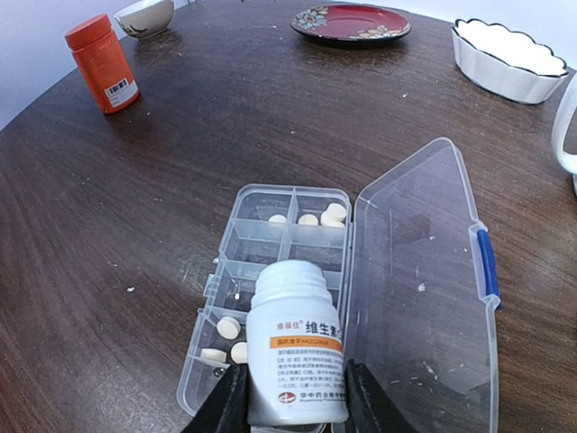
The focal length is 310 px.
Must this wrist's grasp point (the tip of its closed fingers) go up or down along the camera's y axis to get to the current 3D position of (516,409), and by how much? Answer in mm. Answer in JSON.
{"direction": "down", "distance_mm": 42}

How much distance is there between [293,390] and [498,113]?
28.7cm

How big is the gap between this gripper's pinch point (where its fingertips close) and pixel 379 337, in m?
0.047

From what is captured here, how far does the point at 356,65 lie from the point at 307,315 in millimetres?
285

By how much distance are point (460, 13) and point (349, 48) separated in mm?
260

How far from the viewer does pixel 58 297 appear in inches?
6.39

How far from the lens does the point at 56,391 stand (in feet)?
0.405

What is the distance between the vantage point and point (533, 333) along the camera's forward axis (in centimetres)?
12.2

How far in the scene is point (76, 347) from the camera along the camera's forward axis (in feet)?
0.463

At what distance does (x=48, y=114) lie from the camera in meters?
0.340

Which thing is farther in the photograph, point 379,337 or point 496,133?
point 496,133

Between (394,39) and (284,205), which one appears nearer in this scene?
(284,205)

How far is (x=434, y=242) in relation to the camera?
11.2 centimetres

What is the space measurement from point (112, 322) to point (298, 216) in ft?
0.423

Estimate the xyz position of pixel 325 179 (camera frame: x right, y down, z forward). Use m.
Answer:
(0.021, -0.023, 0.200)

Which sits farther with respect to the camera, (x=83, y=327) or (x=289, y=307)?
(x=83, y=327)

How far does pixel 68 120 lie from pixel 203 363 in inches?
14.41

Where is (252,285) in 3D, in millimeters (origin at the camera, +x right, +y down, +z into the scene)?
(-20, 36, 151)

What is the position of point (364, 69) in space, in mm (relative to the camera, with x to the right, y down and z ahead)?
(74, -149, 287)

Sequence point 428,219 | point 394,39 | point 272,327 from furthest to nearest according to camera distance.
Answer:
point 394,39 → point 428,219 → point 272,327

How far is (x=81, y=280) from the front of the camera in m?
0.169

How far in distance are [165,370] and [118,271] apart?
74 millimetres

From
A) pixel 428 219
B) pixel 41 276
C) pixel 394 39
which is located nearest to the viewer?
pixel 428 219

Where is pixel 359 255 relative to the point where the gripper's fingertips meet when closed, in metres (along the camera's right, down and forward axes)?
(0.032, -0.034, 0.059)

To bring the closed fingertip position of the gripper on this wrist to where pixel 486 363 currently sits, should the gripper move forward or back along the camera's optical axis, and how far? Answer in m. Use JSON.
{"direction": "back", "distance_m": 0.021}

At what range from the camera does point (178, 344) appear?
0.143m

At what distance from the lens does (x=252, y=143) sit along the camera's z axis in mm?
229
